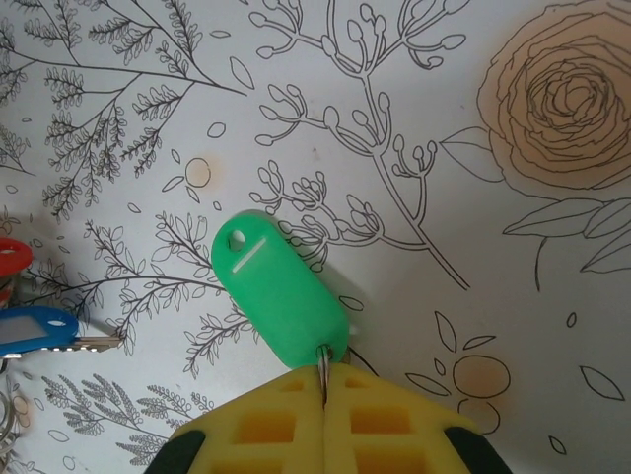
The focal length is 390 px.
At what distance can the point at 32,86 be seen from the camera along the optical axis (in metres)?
0.14

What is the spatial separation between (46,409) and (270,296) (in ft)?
0.39

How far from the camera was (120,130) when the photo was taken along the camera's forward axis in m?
0.12

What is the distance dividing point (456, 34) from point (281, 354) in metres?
0.09

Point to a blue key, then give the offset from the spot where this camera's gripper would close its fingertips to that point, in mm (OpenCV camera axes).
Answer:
(35, 329), offset (-93, -6, 30)

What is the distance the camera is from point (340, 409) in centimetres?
6.9

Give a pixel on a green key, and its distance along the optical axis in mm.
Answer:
(281, 297), 101 mm

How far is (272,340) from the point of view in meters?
0.10

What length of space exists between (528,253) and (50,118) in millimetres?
156

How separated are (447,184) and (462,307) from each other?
0.03m

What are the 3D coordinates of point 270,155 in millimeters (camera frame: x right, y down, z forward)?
(-13, -22, 105)

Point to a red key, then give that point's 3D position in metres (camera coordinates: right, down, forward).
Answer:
(11,259), at (-0.104, 0.008, 0.128)

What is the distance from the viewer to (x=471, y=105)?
0.09 meters

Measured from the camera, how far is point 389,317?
0.322ft

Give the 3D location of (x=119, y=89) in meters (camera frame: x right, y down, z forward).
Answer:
(-0.064, -0.047, 0.122)

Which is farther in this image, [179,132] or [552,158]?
[179,132]

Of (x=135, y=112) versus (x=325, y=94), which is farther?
(x=135, y=112)

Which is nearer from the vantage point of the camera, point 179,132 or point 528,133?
point 528,133

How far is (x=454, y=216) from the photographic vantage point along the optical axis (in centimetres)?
9.0

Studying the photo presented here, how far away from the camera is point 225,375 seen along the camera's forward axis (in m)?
0.12
